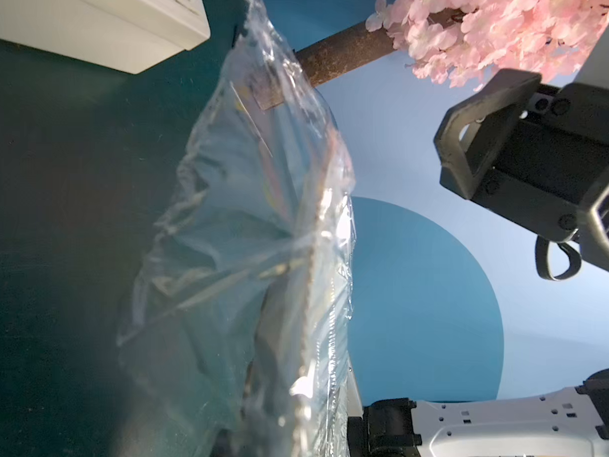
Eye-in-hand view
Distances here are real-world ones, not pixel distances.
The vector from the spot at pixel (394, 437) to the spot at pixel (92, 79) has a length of 53.8 centimetres.
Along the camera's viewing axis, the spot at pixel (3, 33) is 15.0 centimetres out.
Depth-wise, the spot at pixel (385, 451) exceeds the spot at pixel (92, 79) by 27.7 centimetres.
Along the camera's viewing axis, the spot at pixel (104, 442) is 17.8 centimetres out.
